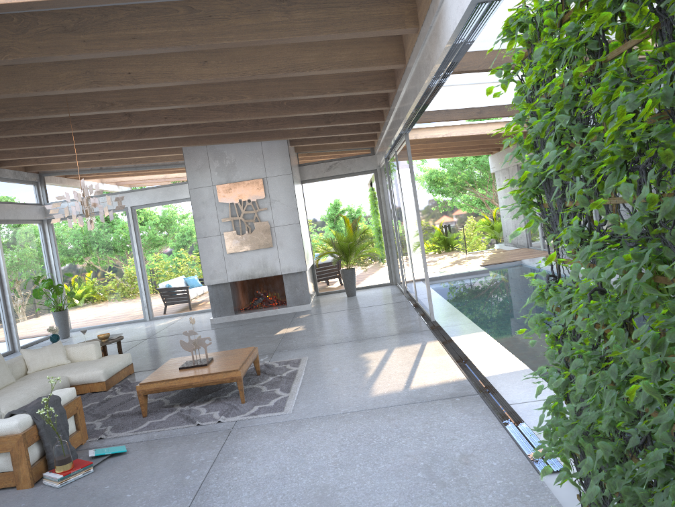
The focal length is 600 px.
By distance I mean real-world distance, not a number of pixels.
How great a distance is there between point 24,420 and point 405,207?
22.4ft

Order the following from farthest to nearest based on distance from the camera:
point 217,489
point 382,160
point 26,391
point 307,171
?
point 307,171 > point 382,160 > point 26,391 > point 217,489

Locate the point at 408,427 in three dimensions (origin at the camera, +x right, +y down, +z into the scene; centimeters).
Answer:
(55, 133, 456)

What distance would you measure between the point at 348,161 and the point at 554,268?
5051 mm

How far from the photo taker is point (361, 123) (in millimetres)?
9817

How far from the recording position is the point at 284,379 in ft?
21.5

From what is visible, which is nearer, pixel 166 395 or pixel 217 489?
pixel 217 489

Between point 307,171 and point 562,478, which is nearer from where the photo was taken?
point 562,478

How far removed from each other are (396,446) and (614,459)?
2.26m

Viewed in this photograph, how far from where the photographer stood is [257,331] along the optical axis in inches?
397

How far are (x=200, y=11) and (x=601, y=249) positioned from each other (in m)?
4.16

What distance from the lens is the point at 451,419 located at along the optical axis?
181 inches

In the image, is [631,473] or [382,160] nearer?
[631,473]

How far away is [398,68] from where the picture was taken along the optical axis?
6.79m

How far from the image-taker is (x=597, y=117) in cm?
188

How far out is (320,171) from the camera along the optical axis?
13.6 meters

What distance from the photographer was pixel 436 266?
16057 mm

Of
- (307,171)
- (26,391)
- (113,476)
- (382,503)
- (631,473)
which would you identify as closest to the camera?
(631,473)

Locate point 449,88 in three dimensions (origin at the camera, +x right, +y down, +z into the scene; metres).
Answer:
(1.92, -2.82, 10.19)

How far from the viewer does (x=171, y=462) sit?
4.57 meters

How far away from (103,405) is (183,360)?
38.9 inches

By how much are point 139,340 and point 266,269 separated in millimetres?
2706

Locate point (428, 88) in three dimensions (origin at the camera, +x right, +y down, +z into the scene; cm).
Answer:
(84, -153, 553)
